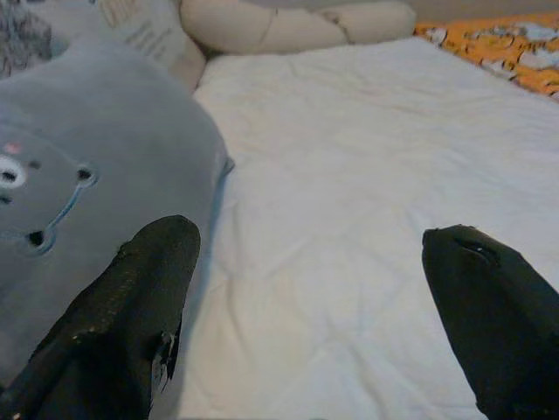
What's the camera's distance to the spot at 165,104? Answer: Depth: 0.387 metres.
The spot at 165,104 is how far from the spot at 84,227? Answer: Somewhere around 0.194 metres.
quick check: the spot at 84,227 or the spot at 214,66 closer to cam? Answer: The nearer one is the spot at 84,227.
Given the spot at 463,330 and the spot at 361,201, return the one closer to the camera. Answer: Going with the spot at 463,330.
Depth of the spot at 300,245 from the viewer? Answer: About 0.416 metres from the camera.
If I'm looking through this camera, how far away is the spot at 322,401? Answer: Estimated at 0.285 metres.
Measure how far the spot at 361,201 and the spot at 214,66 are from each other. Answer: It comes to 0.766 metres.
